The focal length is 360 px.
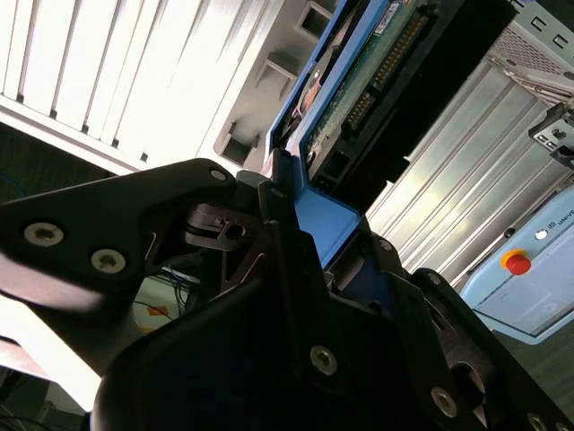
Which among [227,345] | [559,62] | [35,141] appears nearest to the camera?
[227,345]

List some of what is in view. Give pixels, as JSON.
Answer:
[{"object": "disk", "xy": [359, 90]}]

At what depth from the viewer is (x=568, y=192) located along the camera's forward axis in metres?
0.454

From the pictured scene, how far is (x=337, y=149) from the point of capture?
0.426 feet

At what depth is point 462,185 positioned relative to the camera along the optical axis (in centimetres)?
49.6

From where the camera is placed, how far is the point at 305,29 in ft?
1.186

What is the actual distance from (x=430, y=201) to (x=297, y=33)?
11.46 inches

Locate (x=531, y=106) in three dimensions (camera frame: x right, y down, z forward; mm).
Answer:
(307, -134, 440)

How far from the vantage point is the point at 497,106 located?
1.445ft

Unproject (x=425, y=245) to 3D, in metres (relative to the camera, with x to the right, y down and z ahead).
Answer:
(0.215, 0.050, 0.548)

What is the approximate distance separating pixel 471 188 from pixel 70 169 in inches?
55.61

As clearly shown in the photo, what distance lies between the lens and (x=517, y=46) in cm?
28.5

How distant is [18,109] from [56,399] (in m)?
2.020

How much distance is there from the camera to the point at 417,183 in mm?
494

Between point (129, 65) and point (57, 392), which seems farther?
point (57, 392)

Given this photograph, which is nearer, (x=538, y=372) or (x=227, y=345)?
(x=227, y=345)

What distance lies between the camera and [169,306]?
1.528 m

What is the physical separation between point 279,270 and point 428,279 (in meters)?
0.064
